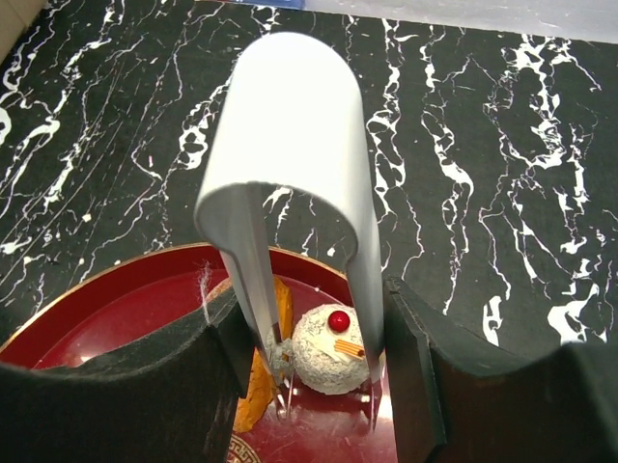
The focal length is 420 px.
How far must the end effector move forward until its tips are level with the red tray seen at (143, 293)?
7.4 cm
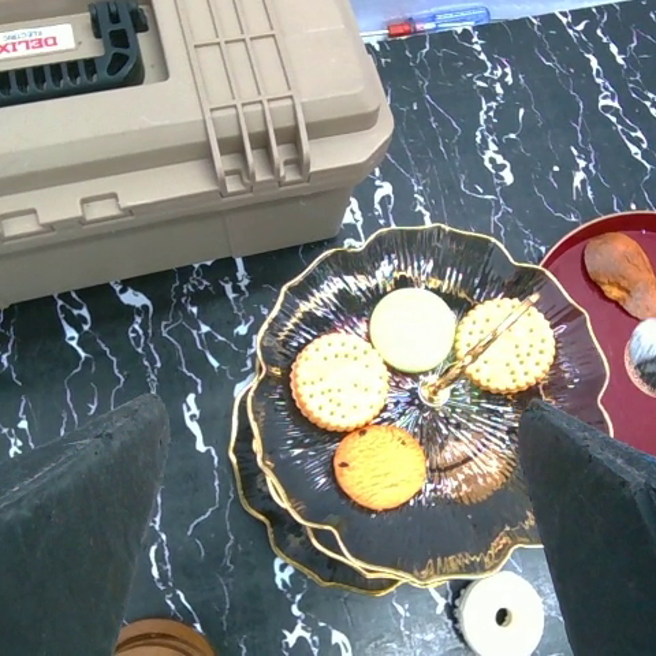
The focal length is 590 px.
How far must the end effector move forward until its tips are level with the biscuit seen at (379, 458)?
5.1 cm
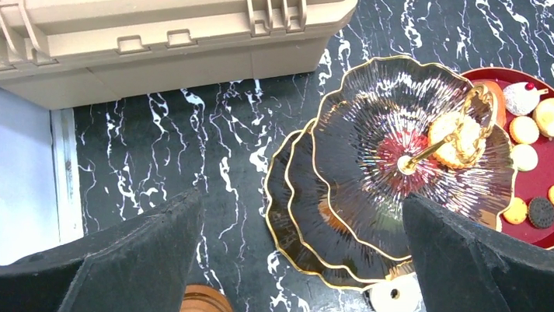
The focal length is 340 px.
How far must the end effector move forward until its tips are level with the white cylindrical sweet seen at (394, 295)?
6.6 cm
